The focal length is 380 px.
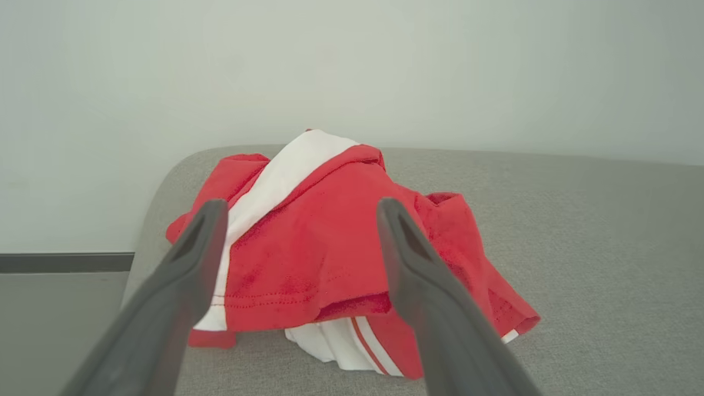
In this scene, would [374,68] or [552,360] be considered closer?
[552,360]

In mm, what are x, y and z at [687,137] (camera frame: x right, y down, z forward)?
(646, -118, 750)

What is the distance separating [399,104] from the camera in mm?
571

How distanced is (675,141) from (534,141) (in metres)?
0.315

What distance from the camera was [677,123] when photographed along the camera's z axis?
28.19 inches

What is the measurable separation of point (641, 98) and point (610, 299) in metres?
0.469

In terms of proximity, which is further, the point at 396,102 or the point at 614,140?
the point at 614,140

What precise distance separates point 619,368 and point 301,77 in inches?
17.84

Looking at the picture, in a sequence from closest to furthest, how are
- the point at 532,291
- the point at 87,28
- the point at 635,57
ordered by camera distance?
the point at 532,291, the point at 87,28, the point at 635,57

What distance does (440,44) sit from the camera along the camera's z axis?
514 mm

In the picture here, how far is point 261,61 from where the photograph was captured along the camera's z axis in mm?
478

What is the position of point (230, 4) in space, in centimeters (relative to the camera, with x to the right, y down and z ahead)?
(-14.7, -23.4, 41.9)

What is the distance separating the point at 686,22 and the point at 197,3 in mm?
705

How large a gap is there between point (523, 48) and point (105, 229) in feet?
2.446

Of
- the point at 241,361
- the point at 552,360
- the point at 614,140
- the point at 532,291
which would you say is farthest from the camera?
the point at 614,140

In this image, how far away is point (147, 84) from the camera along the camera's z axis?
1.522 feet

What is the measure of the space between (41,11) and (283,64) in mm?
294

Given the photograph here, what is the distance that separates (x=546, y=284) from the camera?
0.359 meters

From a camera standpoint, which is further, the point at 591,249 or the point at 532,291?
the point at 591,249

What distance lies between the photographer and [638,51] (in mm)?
587

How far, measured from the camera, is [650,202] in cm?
51.8

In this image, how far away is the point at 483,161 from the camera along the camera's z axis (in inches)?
20.05

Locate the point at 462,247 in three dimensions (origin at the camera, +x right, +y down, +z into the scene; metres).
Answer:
(0.076, 0.034, 0.272)
